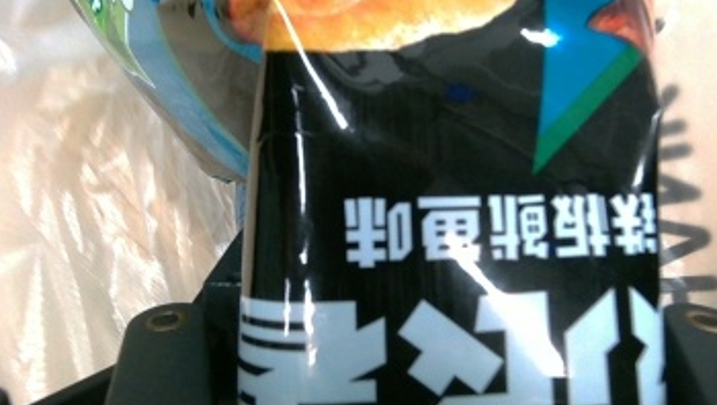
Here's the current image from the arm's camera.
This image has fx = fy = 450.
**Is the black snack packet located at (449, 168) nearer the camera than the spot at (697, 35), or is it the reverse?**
black snack packet located at (449, 168)

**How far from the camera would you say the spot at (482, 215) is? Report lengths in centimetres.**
6.0

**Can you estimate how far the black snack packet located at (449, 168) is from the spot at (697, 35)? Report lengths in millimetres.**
175

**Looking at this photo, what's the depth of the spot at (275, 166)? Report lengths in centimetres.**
6.1

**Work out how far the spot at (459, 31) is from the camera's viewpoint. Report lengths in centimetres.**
6.2

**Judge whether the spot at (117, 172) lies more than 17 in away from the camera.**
No

